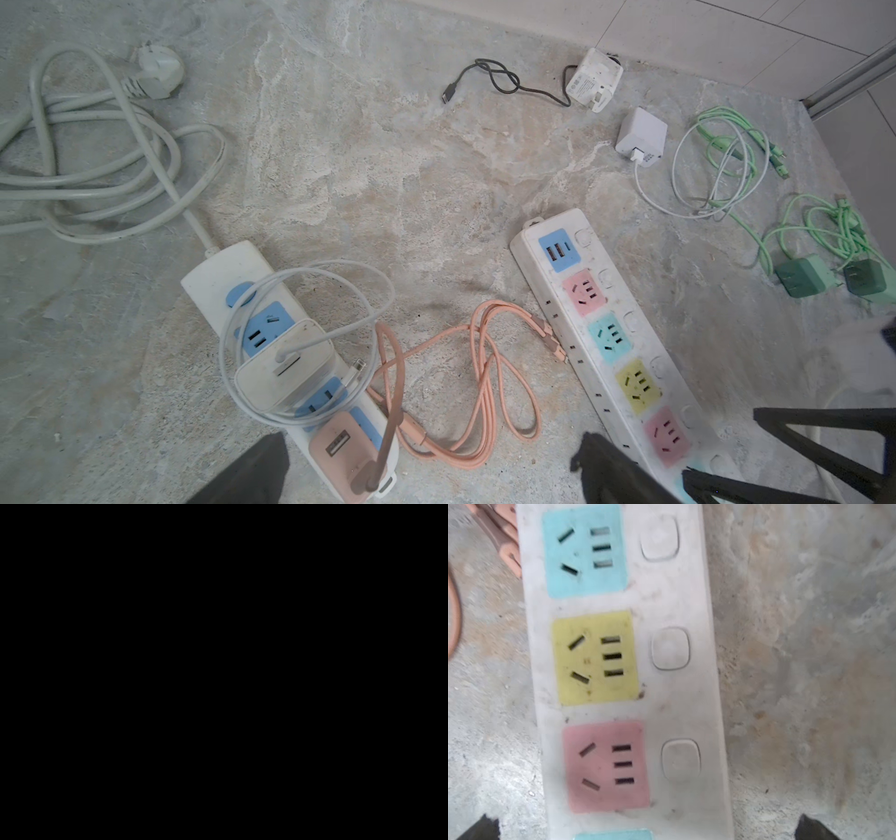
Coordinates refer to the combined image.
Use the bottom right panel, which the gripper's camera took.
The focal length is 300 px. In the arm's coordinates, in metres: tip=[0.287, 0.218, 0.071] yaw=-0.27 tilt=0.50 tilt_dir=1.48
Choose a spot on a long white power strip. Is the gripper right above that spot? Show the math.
Long white power strip: at (604, 654)
Going straight down, the gripper lands at: (649, 799)
Error right in the picture ≈ -0.019 m
Error up in the picture ≈ 0.056 m
Picture right, in the arm's axes = (cos(yaw), sin(yaw)) = (cos(-0.27), sin(-0.27)) = (0.964, -0.267)
Picture up, in the arm's axes = (-sin(yaw), cos(yaw)) = (0.267, 0.964)
Move = error right × picture right + error up × picture up = -0.019 × (0.964, -0.267) + 0.056 × (0.267, 0.964) = (-0.003, 0.059) m
Goal = tip + move = (0.287, 0.218) + (-0.003, 0.059) = (0.284, 0.277) m
Distance to move = √((-0.003)² + 0.059²) = 0.059 m
Lined up (within 0.02 m)? 0.059 ≥ 0.02, so no
